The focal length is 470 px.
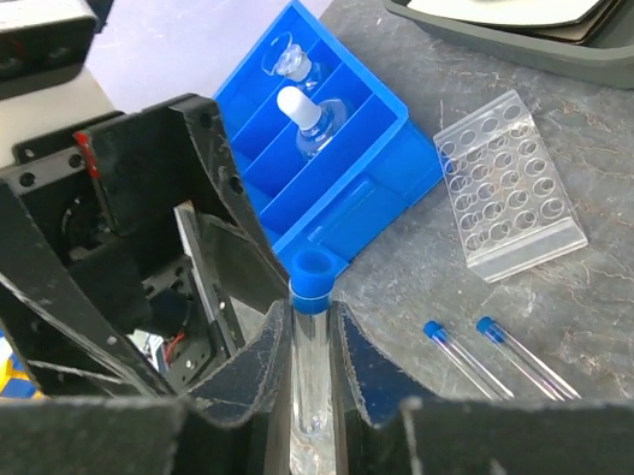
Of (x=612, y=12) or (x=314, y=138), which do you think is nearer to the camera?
(x=612, y=12)

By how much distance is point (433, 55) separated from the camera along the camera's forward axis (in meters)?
0.51

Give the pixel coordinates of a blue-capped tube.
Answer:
(312, 360)

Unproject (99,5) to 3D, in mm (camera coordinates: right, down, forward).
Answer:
(-78, -83, 168)

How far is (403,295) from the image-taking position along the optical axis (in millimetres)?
408

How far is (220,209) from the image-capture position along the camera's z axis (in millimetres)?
223

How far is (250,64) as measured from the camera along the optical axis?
63.8 centimetres

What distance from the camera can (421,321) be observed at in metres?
0.38

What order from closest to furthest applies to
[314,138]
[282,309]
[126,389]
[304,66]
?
[282,309]
[126,389]
[314,138]
[304,66]

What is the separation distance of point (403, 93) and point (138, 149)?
37.4 cm

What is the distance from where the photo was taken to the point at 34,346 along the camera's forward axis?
185 mm

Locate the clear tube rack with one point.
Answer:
(515,185)

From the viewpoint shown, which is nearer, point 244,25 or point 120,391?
point 120,391

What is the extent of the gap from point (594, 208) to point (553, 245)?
42 mm

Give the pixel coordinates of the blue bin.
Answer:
(335, 173)

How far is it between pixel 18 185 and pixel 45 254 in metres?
0.03

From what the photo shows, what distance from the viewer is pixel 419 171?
414 millimetres

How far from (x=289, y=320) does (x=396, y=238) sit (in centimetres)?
32.5

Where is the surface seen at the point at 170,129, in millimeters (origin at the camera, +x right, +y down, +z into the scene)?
(-67, -50, 217)

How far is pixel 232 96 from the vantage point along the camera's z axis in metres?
0.66
